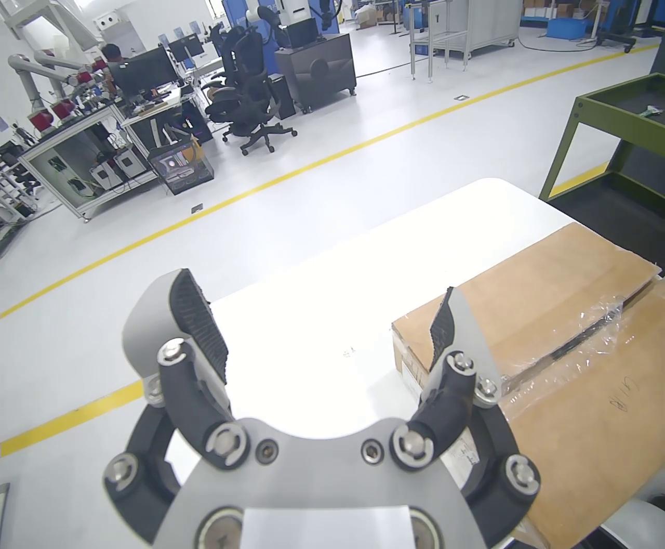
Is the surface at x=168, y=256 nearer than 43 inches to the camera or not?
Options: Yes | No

No

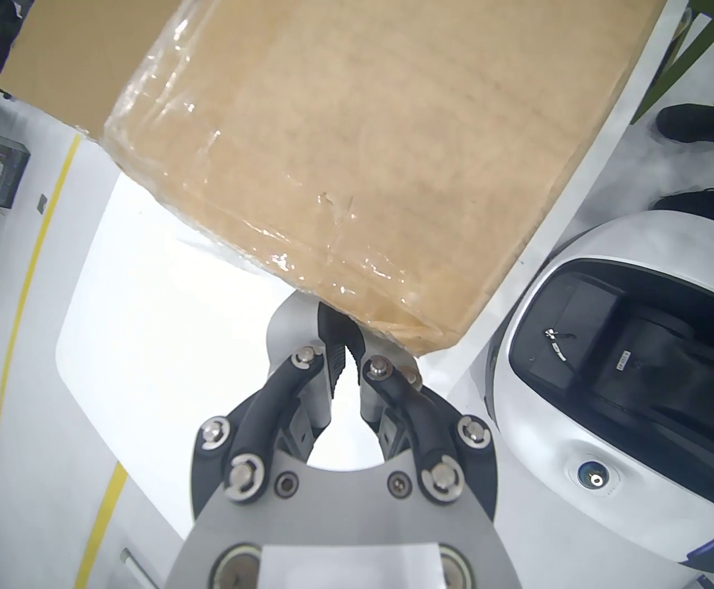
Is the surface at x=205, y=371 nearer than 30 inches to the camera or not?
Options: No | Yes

Yes

